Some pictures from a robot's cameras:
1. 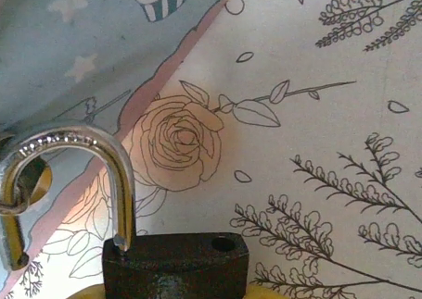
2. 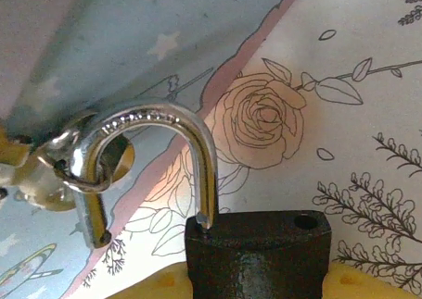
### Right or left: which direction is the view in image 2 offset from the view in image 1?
Left.

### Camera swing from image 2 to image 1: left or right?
Right.

